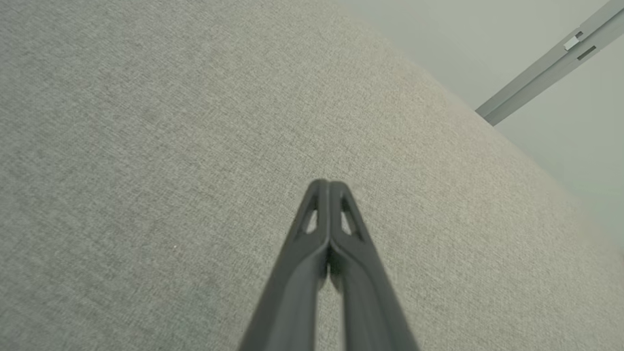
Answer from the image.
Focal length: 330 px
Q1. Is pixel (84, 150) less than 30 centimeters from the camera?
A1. Yes

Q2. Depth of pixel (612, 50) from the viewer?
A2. About 59.2 centimeters

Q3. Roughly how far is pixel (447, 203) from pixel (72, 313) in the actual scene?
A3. About 24.2 centimeters

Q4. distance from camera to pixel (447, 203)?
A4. About 26.1 centimeters

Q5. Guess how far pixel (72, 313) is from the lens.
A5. About 11.9 centimeters

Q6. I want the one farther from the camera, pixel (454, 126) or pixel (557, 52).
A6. Pixel (557, 52)

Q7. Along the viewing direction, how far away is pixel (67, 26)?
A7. About 17.7 centimeters

